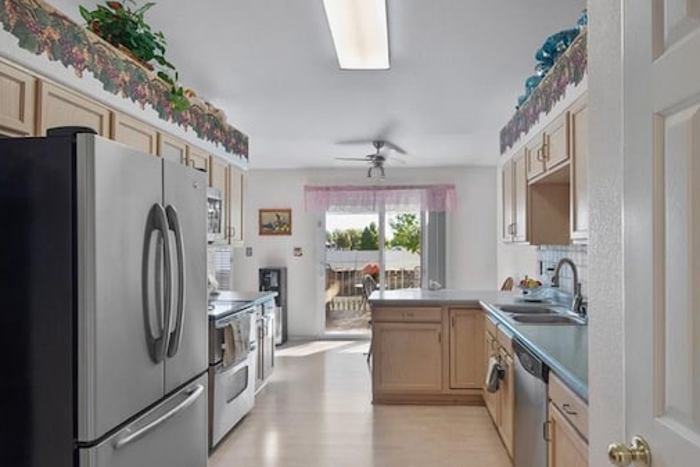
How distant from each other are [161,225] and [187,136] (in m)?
1.34

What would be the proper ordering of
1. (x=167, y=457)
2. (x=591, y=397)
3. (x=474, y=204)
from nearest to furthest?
(x=591, y=397), (x=167, y=457), (x=474, y=204)

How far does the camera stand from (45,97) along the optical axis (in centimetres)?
186

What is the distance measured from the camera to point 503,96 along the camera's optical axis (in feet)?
11.7

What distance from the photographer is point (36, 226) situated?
1566 millimetres

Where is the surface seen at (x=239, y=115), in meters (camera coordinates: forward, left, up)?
(4.13, 0.96, 1.03)

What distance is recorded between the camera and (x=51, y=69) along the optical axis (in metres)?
1.88

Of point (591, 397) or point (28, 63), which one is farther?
point (28, 63)

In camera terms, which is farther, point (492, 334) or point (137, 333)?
point (492, 334)

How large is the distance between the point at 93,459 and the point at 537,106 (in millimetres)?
2689

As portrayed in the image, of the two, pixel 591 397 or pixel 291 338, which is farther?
pixel 291 338

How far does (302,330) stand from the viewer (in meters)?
6.55

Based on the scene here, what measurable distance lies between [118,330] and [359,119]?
3026 millimetres

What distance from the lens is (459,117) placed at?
13.4 feet

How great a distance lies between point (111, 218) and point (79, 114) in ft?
2.36

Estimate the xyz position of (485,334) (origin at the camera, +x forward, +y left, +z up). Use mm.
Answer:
(3478, -1047, -777)

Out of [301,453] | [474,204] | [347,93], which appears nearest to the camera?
[301,453]

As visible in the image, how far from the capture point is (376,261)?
6501 mm

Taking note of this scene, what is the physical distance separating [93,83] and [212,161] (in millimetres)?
1359

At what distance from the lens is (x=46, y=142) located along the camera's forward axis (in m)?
1.57

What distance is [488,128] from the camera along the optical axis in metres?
4.45

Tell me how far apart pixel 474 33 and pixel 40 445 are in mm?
2671

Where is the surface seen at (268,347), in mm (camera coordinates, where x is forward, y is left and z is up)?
(4111, 704, -993)
